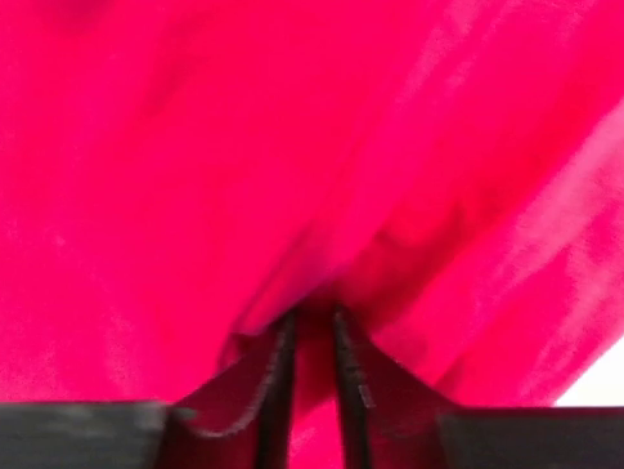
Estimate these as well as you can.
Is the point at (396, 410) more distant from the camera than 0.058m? Yes
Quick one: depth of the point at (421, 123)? 0.117m
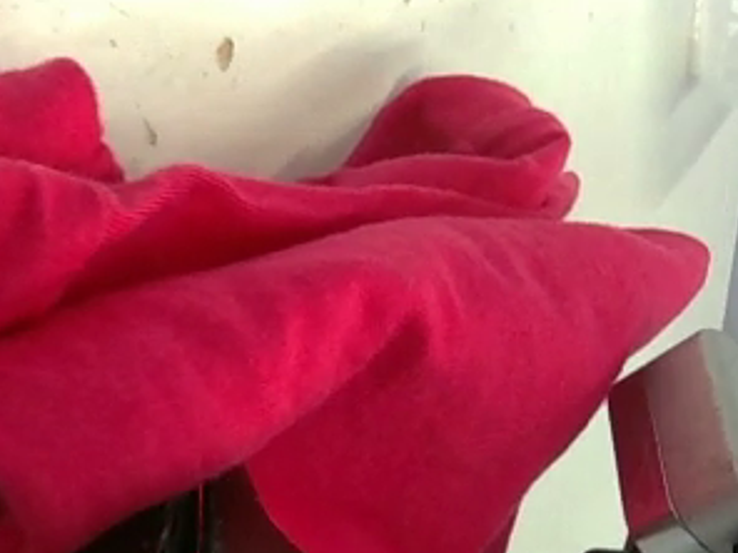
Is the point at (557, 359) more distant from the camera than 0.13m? Yes
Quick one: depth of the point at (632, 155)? 0.437m
